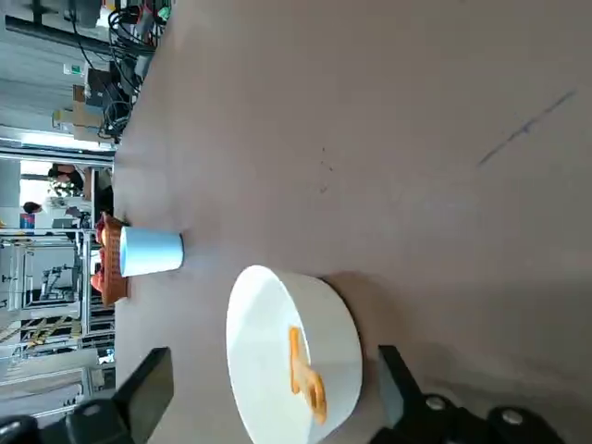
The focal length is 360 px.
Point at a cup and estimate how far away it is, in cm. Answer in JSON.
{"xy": [146, 250], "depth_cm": 51.9}
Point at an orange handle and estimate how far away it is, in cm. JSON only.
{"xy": [305, 379], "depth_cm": 19.0}
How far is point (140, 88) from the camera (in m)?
0.97
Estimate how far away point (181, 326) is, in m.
0.57
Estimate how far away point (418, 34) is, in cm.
18.2
